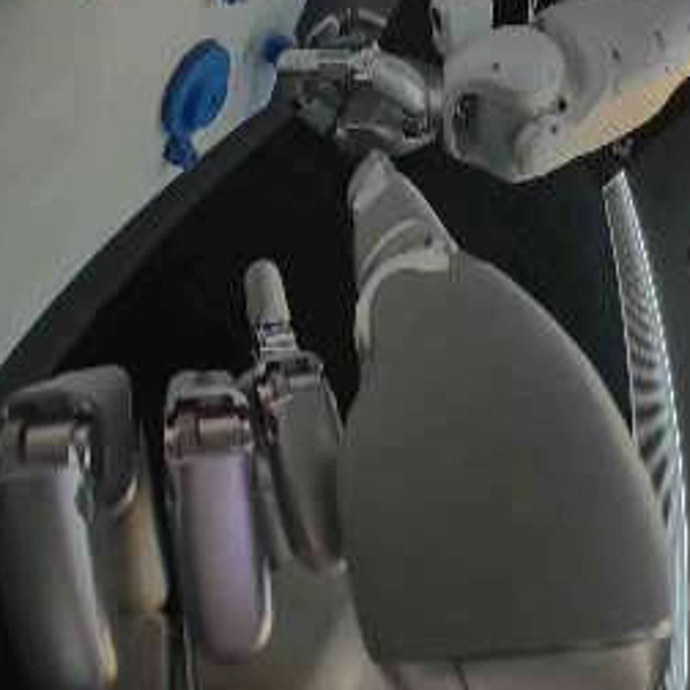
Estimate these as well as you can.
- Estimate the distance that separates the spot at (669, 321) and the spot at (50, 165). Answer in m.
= 2.092
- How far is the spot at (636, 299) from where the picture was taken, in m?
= 1.584
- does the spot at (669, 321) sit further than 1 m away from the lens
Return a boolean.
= True
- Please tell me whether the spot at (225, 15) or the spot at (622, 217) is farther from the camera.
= spot at (622, 217)
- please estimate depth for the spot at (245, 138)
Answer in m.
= 0.407
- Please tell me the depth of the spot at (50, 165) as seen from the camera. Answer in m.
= 0.144
